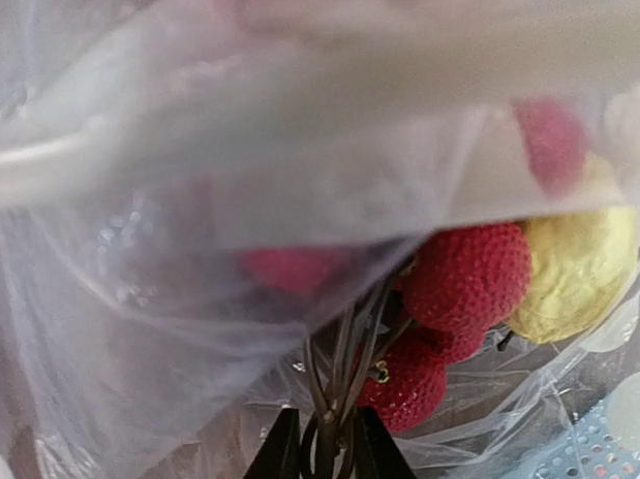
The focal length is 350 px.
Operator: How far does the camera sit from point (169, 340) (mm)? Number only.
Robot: 125
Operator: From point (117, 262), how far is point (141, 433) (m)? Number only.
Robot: 0.08
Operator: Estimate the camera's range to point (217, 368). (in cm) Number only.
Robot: 13
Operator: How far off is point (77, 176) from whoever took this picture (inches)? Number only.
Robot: 4
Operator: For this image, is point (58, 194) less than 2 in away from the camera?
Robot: No
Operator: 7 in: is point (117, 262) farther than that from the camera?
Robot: No
